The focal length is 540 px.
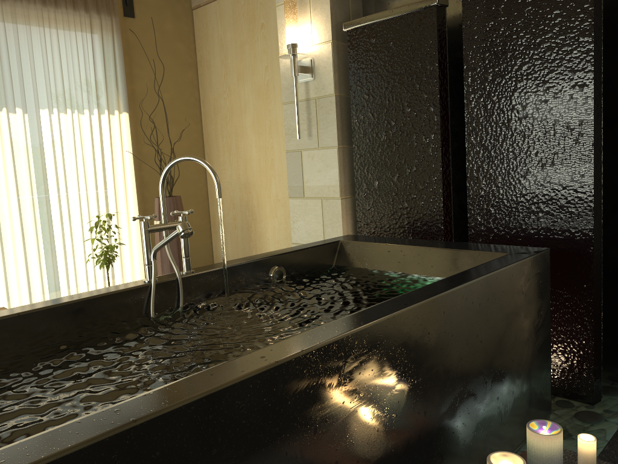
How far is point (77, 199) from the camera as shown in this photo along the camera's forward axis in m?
3.94

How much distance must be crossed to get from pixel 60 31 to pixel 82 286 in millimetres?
1839

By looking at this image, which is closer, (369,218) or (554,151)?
(554,151)

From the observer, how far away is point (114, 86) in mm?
4104

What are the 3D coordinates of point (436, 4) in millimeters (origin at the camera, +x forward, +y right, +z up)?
(2665, 636, 1091)

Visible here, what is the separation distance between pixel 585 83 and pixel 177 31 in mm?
3366

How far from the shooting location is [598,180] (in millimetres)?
2295

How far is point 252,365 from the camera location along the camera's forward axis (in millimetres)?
1101

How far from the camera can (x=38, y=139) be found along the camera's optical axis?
3.73 m

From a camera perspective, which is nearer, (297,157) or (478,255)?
(478,255)

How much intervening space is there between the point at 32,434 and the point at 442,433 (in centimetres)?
111

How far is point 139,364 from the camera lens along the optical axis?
1.47 m

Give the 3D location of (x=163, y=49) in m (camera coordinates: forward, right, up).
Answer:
(4.42, -1.20, 1.44)

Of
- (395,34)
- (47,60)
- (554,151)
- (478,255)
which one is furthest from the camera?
(47,60)

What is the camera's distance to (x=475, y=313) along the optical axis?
1729mm

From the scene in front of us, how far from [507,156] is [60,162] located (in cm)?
303

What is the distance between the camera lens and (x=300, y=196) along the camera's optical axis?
350 cm

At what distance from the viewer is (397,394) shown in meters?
1.43

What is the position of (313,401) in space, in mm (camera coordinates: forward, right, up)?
(1196, 10, -397)

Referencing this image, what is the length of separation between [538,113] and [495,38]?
0.41 meters

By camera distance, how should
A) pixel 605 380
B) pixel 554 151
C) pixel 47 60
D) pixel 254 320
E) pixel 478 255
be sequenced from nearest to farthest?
pixel 254 320 → pixel 478 255 → pixel 554 151 → pixel 605 380 → pixel 47 60

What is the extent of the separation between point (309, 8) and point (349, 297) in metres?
1.99
